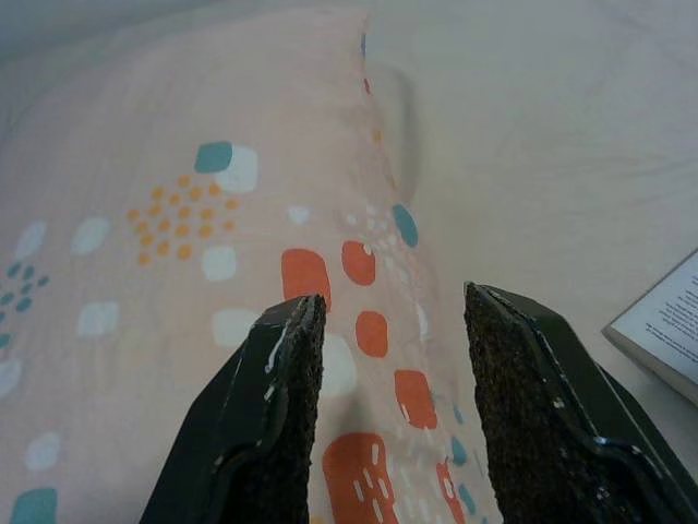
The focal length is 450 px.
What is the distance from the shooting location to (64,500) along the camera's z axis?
0.519 ft

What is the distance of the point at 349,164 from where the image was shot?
0.282 metres

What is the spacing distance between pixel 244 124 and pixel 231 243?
0.313 ft

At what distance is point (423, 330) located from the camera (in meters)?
0.238

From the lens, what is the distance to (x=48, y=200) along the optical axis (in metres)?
0.250

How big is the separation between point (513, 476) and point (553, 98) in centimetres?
49.5

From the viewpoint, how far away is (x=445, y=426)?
21.7cm

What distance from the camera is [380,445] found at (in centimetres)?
18.4

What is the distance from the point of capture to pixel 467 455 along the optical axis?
22.3 centimetres

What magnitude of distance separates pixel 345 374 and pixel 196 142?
0.536ft

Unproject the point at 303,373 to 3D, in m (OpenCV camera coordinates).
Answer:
(-0.010, 0.021, 0.087)

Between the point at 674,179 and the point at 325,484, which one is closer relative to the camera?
the point at 325,484

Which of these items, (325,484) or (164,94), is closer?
(325,484)

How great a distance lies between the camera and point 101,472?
0.161m

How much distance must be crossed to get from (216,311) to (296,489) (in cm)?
13.0

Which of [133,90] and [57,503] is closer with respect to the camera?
[57,503]

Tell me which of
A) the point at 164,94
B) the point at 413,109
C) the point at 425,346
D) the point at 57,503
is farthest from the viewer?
the point at 413,109

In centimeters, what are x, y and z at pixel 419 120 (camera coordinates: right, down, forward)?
(7.0, -15.7, 48.7)

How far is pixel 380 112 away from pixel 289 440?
1.553 ft

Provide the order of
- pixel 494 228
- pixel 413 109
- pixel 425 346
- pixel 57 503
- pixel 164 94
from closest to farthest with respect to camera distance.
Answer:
1. pixel 57 503
2. pixel 425 346
3. pixel 164 94
4. pixel 494 228
5. pixel 413 109

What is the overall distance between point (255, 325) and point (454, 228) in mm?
333

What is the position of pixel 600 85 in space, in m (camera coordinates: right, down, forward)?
(0.271, -0.198, 0.488)

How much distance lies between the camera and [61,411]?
17.5 centimetres
